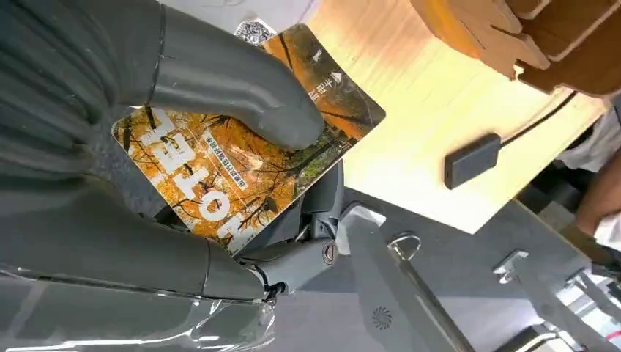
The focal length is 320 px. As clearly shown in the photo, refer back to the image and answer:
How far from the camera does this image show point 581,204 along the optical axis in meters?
0.77

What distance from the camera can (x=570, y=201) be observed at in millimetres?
769
